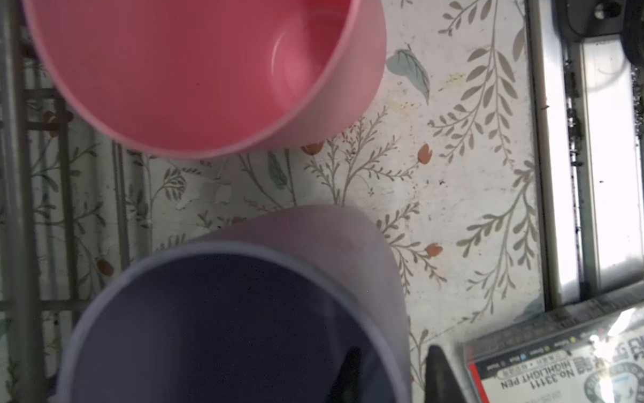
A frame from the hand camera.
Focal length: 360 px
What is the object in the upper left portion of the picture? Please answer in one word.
Cup
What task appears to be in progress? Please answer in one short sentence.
The gripper appears to be reaching towards a cup, possibly to pick it up.
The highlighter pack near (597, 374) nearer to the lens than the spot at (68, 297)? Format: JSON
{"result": true}
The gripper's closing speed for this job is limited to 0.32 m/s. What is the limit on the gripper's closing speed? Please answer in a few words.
0.32 m/s
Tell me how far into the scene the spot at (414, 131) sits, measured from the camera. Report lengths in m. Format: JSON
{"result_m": 0.168}
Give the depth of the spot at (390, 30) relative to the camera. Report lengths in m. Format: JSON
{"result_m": 0.165}
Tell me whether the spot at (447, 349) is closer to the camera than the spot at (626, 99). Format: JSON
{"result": false}
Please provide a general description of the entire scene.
Two open cups, one pink and one pale purple, lie on a light surface decorated with a leafy botanical pattern. Wire bars run along the left side, and metal rails are visible on the right. A package with printed lettering sits in the lower right corner.
